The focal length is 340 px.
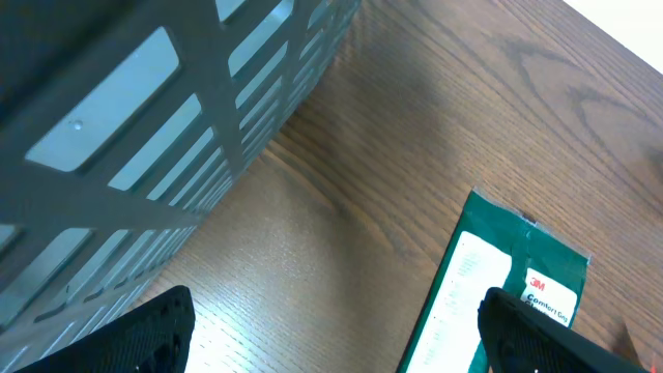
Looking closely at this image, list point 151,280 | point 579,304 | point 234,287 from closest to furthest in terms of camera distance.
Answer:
point 151,280
point 234,287
point 579,304

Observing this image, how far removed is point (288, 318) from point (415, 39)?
0.286 metres

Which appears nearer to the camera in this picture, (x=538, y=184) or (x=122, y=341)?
(x=122, y=341)

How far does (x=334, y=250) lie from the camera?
28.5 centimetres

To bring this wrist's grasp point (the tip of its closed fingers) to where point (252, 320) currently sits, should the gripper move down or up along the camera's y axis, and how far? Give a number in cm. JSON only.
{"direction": "down", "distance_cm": 7.2}

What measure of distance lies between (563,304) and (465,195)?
0.132m

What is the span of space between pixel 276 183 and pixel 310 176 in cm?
3.0

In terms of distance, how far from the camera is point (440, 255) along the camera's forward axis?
0.987 ft

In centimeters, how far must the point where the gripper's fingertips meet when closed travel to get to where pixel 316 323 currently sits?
19.4

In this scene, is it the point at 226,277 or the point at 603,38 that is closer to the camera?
the point at 226,277

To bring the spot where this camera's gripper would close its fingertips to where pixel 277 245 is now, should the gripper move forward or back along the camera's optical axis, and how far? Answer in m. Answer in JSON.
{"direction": "forward", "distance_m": 0.182}

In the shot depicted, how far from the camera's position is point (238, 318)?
0.863 feet

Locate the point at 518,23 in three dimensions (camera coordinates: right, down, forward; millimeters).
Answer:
(200, -178, 362)

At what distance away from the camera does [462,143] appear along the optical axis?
0.324 m

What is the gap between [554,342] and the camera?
0.065m

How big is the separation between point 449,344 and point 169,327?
0.851ft

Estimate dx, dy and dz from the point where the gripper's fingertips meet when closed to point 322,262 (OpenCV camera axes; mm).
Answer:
(-8, 29, 186)

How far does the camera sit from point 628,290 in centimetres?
32.9

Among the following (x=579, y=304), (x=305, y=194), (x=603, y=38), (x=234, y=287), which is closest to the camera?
(x=234, y=287)

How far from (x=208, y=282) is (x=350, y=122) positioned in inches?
7.10

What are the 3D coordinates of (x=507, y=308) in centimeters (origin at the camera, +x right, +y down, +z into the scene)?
(4.2, 3.0, 8.1)

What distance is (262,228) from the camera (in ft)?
0.910

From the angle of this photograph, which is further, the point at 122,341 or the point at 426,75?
the point at 426,75

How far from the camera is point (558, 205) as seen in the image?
331 millimetres

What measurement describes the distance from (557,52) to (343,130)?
0.262 metres

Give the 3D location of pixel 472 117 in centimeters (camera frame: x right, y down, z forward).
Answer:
(13.7, -6.9, 33.1)

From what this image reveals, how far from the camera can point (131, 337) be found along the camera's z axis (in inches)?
2.72
